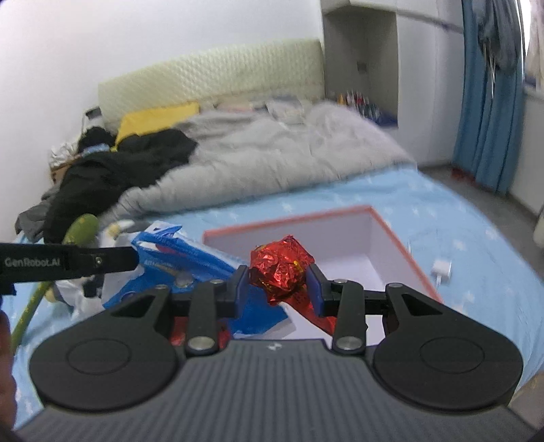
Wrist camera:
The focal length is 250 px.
> how much behind point (321, 308) is the crumpled red foil wrapper @ (279, 269)
Report lengths in meters.
0.05 meters
> I want to know how far the small white charger @ (442, 267) is from the camera. Report lengths in meters.
0.41 meters
> quick check: point (332, 241) or point (189, 7) closer to cam?
point (332, 241)
> Work out how far point (331, 105) is from the camera's viewpoint. Report lengths in meters.
1.23 meters
> How much distance lies between the crumpled red foil wrapper @ (279, 269) and the small white charger @ (442, 267), point to point, in meters?
0.43 meters
> Could you estimate how far point (97, 54) is from the camera, in meters?
1.38 meters
> Work out how far point (343, 54) is from the camera's viewpoint. Report lengths in meters.
1.71 meters
> Estimate the distance between the camera and point (148, 34). Report lengths in meters.
1.43 meters
